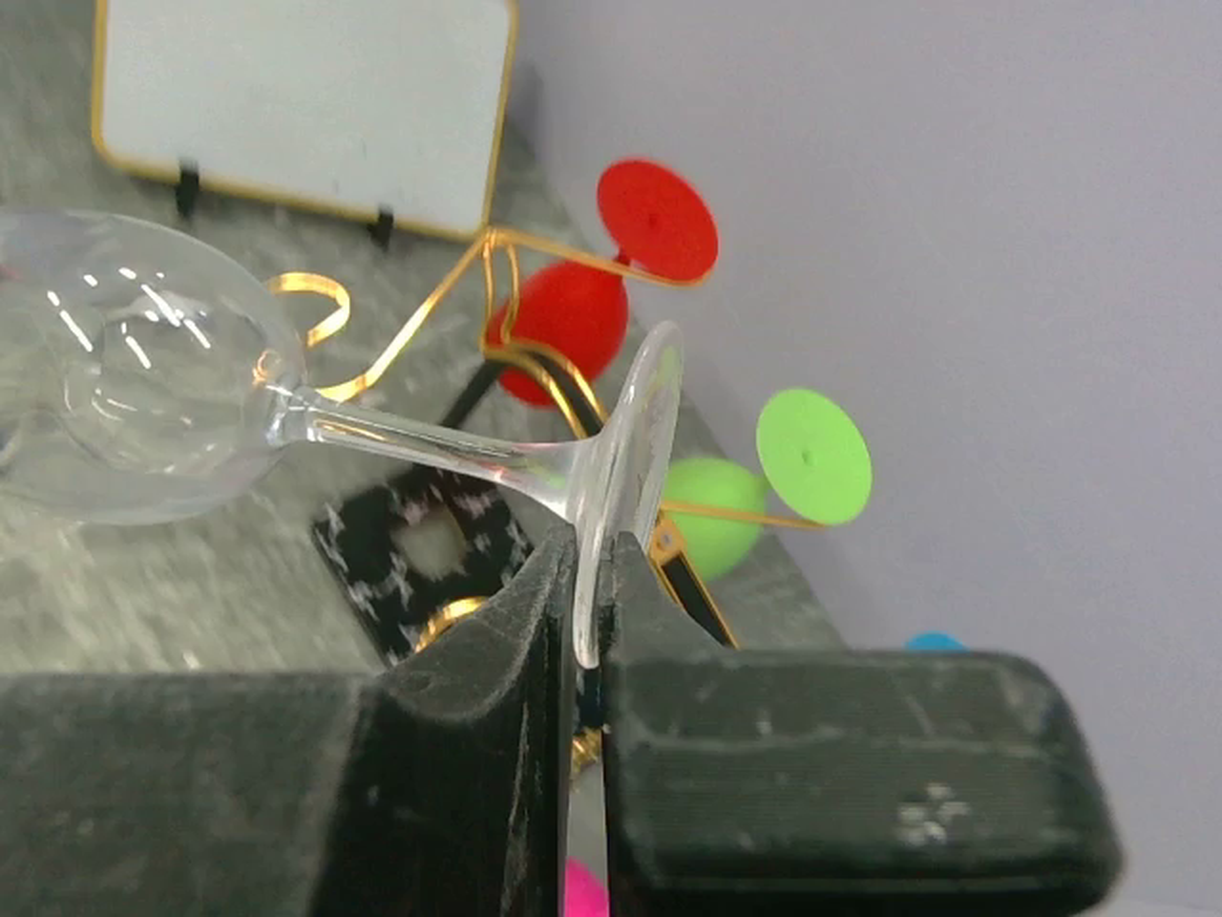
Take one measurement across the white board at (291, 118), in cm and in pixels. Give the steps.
True size ≈ 31.0 cm
Opposite edges: (92, 118), (503, 118)
Apparent size = 503 - 92 = 411 px
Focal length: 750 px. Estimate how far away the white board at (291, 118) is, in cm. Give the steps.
Distance from the camera = focal length * true size / apparent size = 750 * 31.0 / 411 = 56.6 cm
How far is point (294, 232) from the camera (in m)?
0.627
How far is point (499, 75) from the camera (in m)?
0.655
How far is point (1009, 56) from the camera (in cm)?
43.9
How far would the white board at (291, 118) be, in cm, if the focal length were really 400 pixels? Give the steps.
Distance from the camera = focal length * true size / apparent size = 400 * 31.0 / 411 = 30.2 cm
